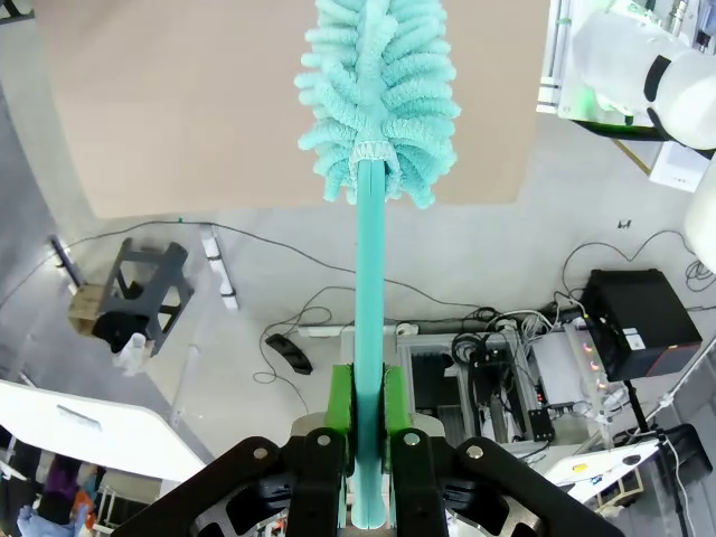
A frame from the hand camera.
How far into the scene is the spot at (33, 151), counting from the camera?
Somewhere near 51.5 in.
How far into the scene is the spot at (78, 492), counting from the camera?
Somewhere near 118.3 in.
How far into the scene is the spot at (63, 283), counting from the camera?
Somewhere near 72.2 in.
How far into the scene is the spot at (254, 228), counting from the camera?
Somewhere near 63.6 in.
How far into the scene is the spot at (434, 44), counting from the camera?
Somewhere near 5.4 in.
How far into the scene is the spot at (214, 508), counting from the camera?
Somewhere near 3.1 in.
